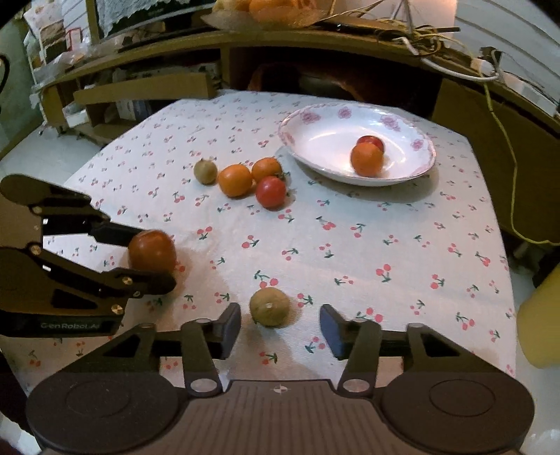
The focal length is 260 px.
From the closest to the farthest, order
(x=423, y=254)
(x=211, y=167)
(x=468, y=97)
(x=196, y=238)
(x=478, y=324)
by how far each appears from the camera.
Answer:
(x=478, y=324)
(x=423, y=254)
(x=196, y=238)
(x=211, y=167)
(x=468, y=97)

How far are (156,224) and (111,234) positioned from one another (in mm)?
66

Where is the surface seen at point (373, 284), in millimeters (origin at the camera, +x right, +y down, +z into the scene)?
(68, 28, 183)

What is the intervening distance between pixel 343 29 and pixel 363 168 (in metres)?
0.373

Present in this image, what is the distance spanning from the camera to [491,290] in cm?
16.6

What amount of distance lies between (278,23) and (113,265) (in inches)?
17.24

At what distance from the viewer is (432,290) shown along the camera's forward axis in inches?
6.86

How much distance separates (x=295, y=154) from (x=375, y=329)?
19.2cm

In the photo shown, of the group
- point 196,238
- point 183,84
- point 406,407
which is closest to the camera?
point 406,407

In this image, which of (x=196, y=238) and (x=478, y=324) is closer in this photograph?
(x=478, y=324)

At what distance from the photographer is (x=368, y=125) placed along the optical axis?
0.313 m

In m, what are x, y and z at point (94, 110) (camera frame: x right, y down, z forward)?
(-0.721, -0.519, 0.695)

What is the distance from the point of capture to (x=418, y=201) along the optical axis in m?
0.238

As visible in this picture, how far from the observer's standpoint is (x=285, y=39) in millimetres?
330

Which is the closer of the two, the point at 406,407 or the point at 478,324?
the point at 406,407

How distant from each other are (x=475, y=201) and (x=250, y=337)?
0.913 feet

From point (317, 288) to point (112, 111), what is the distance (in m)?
1.026

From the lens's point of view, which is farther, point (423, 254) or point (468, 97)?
point (468, 97)

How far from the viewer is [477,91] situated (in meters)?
0.271

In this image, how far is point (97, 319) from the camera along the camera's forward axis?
0.102 meters

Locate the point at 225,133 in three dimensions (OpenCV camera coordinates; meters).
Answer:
(-0.080, -0.159, 0.335)

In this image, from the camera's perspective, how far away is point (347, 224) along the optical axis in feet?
0.728

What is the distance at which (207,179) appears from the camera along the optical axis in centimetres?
25.9
